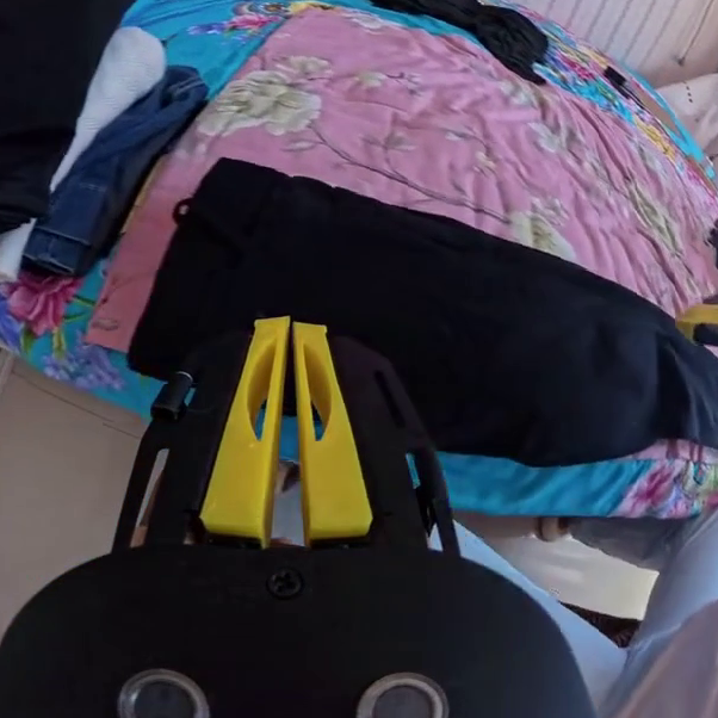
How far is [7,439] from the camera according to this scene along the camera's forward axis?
601 millimetres

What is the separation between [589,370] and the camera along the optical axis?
0.941ft

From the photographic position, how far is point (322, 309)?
0.758ft

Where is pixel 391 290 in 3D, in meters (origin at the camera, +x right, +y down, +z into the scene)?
(0.025, -0.051, 0.249)

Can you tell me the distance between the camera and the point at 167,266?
0.21 meters

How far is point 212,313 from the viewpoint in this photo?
21.3 cm

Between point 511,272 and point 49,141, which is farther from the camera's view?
point 511,272

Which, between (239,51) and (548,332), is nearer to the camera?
(548,332)

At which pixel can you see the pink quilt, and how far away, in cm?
(460,117), 41.4 cm

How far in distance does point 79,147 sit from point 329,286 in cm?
25.0

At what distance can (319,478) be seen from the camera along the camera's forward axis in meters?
0.07

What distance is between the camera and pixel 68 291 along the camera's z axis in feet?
0.79

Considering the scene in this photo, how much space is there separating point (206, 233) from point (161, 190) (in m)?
0.13

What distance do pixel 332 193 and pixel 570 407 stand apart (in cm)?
27.8

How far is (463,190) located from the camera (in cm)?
35.0

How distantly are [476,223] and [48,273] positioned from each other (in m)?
0.47

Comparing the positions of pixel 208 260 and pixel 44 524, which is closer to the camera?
pixel 208 260

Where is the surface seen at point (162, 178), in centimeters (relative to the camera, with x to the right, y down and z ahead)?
(-20.0, -18.8, 27.6)
